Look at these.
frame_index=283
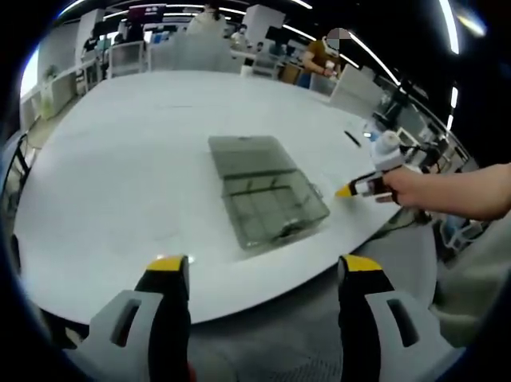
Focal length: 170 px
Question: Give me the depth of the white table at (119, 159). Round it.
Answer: 27 centimeters.

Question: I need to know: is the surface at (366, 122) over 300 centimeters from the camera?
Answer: Nope.

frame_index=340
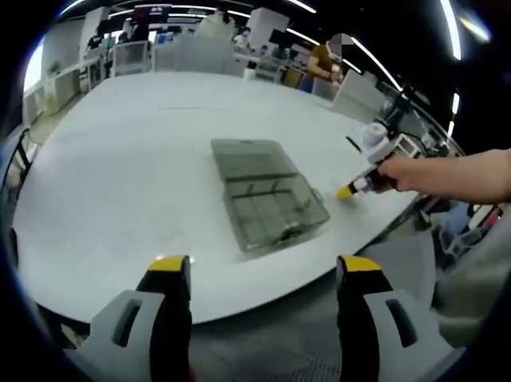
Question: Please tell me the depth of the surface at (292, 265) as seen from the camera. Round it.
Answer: 25 centimeters.

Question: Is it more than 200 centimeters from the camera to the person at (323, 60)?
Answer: Nope.

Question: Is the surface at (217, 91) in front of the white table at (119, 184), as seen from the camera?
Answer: Nope.

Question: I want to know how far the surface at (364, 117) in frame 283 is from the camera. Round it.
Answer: 133 centimeters.

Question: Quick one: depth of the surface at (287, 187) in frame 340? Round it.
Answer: 36 centimeters.

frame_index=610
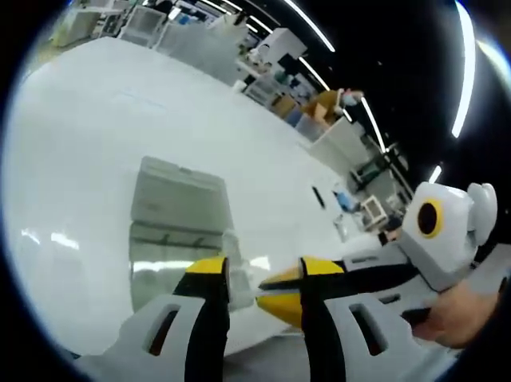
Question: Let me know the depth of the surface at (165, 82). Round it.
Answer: 47 centimeters.

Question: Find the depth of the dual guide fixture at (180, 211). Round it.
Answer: 24 centimeters.

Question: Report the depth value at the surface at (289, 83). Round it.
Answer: 397 centimeters.

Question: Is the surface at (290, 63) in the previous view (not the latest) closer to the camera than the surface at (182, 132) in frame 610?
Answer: Nope.

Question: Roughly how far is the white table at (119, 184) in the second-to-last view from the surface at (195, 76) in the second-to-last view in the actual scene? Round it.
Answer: 83 centimeters.

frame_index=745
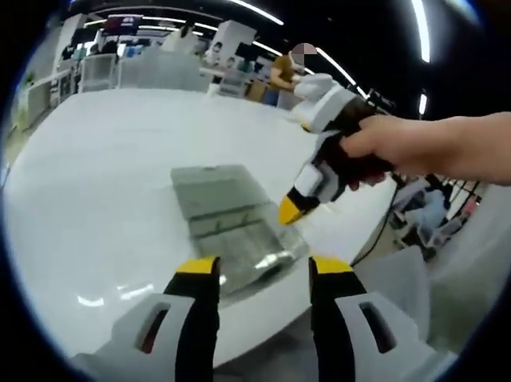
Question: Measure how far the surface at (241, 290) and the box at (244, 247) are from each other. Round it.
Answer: 8 centimeters.

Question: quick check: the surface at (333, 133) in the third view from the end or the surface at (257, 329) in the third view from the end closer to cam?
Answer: The surface at (257, 329) in the third view from the end.

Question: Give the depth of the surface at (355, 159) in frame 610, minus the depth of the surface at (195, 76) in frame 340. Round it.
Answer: 63 centimeters.

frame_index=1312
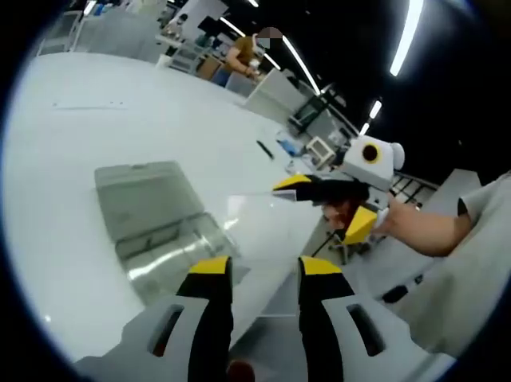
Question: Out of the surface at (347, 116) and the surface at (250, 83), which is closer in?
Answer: The surface at (250, 83).

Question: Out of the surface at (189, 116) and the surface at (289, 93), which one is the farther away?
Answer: The surface at (289, 93).

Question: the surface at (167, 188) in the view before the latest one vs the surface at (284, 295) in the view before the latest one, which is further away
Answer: The surface at (167, 188) in the view before the latest one.

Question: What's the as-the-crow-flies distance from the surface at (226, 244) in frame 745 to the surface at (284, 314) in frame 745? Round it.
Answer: 15 centimeters.

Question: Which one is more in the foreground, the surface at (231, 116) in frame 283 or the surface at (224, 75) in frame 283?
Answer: The surface at (231, 116) in frame 283.

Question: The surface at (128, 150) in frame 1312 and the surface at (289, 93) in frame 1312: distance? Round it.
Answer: 135 centimeters.

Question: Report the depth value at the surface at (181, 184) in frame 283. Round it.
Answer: 29 centimeters.

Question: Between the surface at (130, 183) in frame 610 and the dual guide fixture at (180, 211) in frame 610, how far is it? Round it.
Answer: 10 centimeters.

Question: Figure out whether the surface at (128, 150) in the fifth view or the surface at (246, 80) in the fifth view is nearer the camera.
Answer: The surface at (128, 150) in the fifth view.

